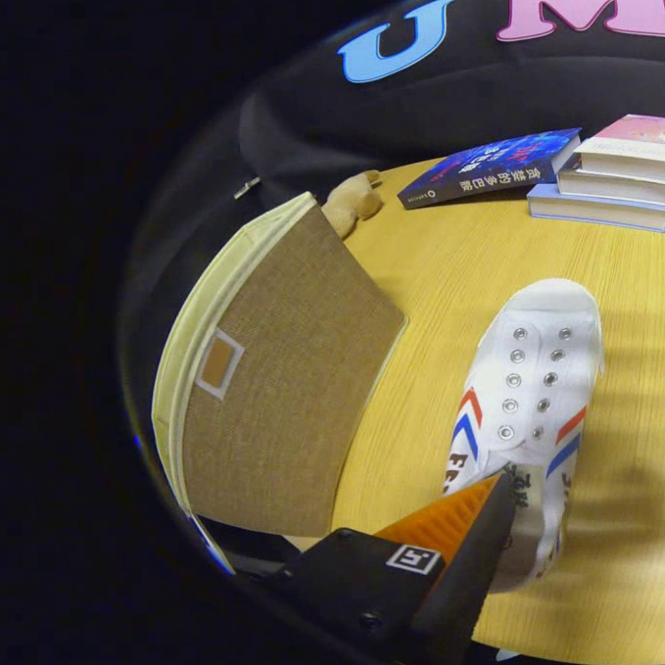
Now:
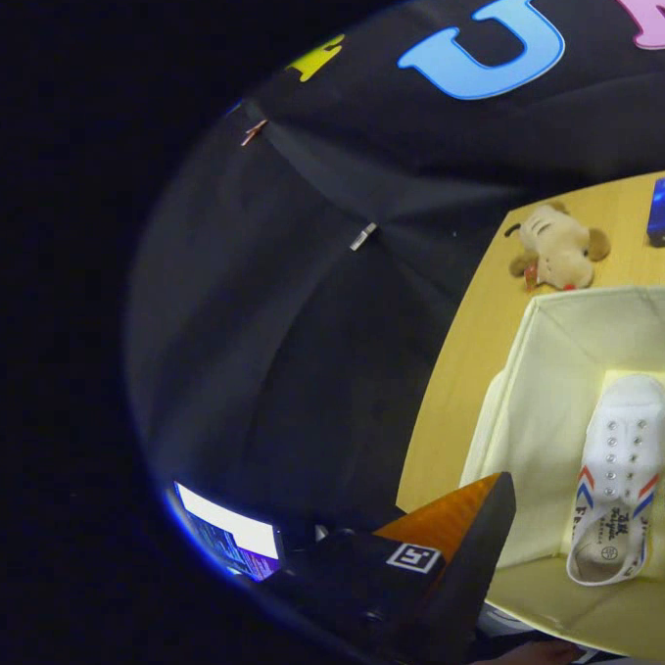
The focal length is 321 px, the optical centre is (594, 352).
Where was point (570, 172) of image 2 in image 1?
[406, 148]
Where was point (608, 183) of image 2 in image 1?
[431, 160]
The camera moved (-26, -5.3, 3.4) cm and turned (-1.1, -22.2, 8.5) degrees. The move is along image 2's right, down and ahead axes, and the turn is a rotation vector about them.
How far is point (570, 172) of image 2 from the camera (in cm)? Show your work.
Match in image 1: (406, 148)
Lens distortion: too large to triangulate
Depth by eye ≈ 64.9 cm
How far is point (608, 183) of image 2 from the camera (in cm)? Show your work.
Match in image 1: (431, 160)
Lens distortion: too large to triangulate
Depth by eye ≈ 64.9 cm
